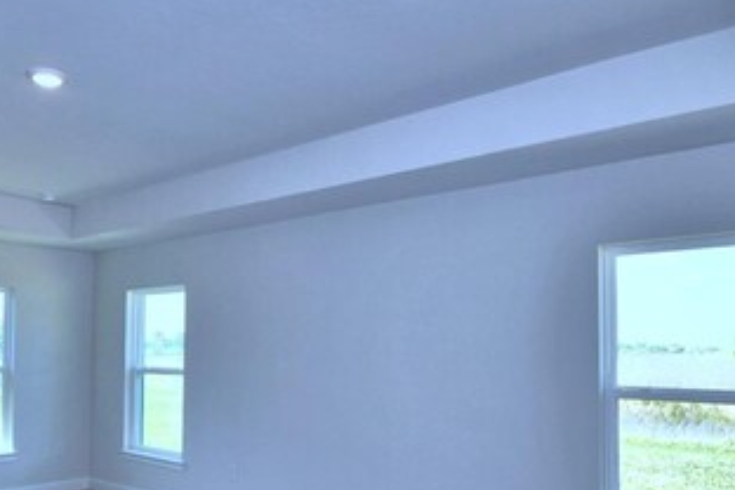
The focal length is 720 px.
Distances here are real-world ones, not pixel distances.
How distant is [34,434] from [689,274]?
5.25 meters

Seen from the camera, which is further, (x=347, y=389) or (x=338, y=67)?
(x=347, y=389)

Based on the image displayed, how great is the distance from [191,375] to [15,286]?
71.7 inches

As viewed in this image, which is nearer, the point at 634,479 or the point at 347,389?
the point at 634,479

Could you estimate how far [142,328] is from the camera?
6.20 metres

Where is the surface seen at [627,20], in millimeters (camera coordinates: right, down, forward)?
(921, -794, 2829)

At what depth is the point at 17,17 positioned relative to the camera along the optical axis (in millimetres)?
2575

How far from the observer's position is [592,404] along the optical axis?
3642 mm

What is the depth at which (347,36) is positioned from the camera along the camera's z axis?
285cm

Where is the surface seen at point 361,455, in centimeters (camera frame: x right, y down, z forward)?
(-4, 135, 447)

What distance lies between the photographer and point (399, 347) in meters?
4.39

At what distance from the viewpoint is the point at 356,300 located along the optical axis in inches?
183

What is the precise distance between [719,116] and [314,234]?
2.59 m

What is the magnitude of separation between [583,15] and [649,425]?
192 cm

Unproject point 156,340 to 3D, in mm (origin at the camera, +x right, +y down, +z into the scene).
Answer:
(-1843, 834, 6036)

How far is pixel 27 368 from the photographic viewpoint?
5924 millimetres

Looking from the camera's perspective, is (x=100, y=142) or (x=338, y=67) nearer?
(x=338, y=67)

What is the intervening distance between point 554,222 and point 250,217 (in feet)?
6.89

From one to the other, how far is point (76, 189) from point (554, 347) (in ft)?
11.7

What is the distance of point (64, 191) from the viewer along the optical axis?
5309 mm

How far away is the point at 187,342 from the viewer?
18.6ft

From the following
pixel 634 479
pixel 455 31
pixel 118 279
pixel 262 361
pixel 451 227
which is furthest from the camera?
pixel 118 279

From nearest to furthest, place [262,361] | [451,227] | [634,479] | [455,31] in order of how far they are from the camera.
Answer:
1. [455,31]
2. [634,479]
3. [451,227]
4. [262,361]
